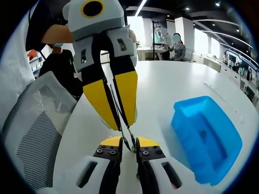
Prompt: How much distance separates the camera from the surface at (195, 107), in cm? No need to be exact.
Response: 16 centimetres

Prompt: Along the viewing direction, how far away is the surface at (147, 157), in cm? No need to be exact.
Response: 6 centimetres

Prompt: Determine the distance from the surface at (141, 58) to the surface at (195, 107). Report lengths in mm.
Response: 3129 millimetres

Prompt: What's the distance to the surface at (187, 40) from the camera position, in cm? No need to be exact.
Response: 252 centimetres

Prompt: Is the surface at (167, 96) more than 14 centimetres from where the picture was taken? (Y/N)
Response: Y

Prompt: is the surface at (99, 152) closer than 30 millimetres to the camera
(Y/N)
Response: N

